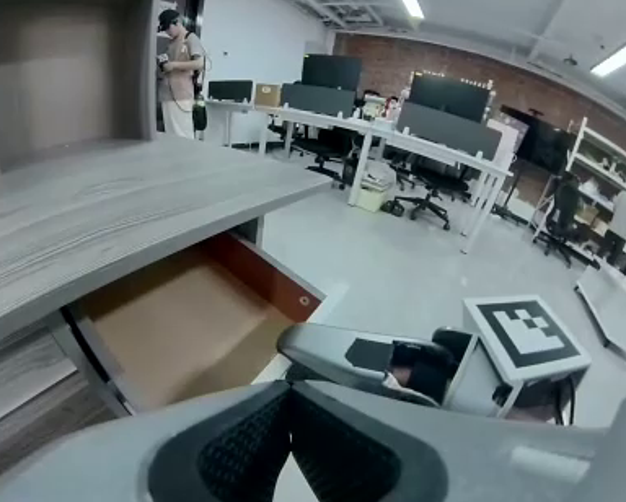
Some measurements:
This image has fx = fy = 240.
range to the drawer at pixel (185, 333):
22.7cm
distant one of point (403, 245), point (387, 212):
point (387, 212)
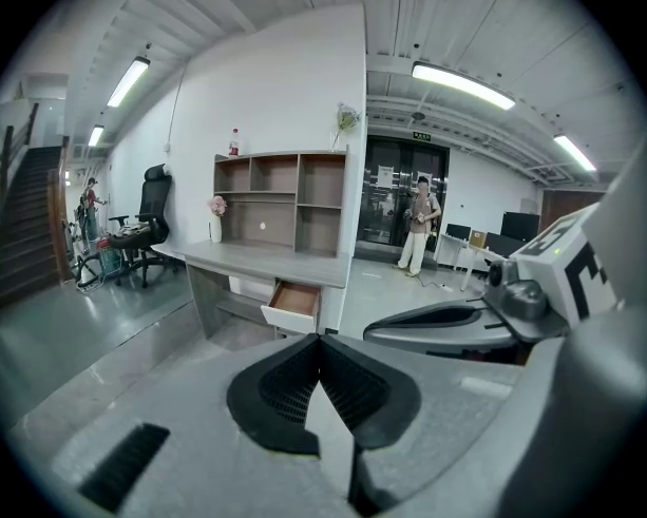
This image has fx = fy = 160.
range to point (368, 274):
251.6cm
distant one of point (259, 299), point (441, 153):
point (441, 153)
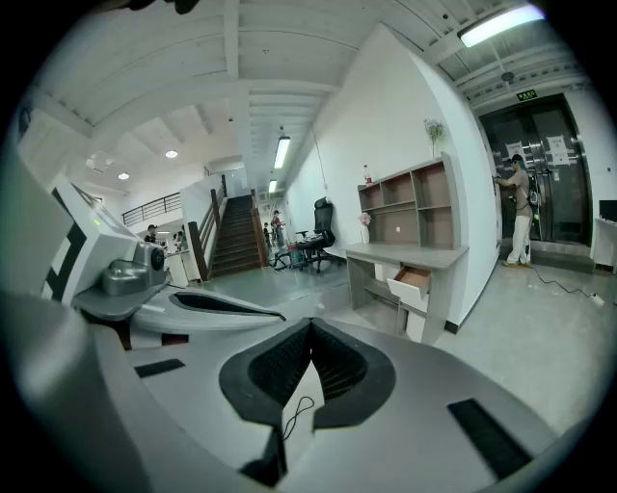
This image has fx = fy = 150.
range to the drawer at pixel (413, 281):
73.2cm
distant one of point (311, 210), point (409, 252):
point (311, 210)
